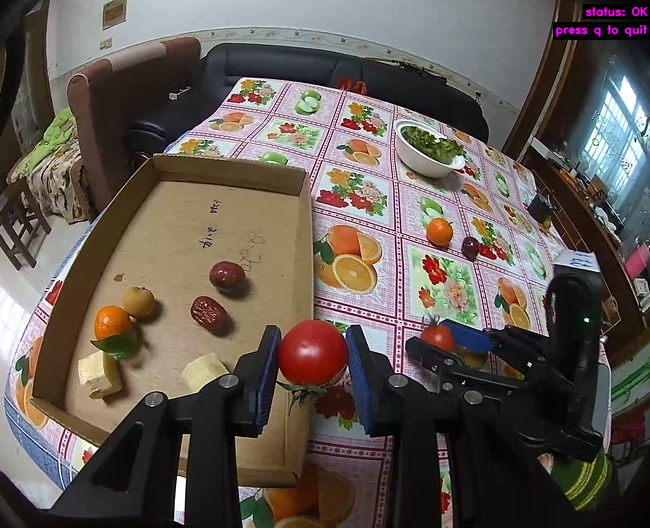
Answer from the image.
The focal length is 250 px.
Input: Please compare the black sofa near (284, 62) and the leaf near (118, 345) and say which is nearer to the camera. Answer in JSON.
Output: {"value": "leaf"}
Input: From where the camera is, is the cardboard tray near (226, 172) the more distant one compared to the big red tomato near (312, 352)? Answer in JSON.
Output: {"value": true}
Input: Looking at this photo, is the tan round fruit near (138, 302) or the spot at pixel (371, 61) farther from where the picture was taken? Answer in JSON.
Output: {"value": "spot at pixel (371, 61)"}
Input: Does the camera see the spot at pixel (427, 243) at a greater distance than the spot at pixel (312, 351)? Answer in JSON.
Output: {"value": true}
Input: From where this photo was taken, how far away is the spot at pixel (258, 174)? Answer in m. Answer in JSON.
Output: {"value_m": 0.279}
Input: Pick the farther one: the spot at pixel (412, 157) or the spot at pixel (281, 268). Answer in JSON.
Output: {"value": "spot at pixel (412, 157)"}
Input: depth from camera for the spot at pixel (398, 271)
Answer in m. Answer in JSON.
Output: {"value_m": 0.267}
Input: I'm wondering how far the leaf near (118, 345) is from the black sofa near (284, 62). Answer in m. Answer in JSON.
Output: {"value_m": 1.546}
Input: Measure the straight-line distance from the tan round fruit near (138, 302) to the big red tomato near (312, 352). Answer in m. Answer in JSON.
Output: {"value_m": 0.144}
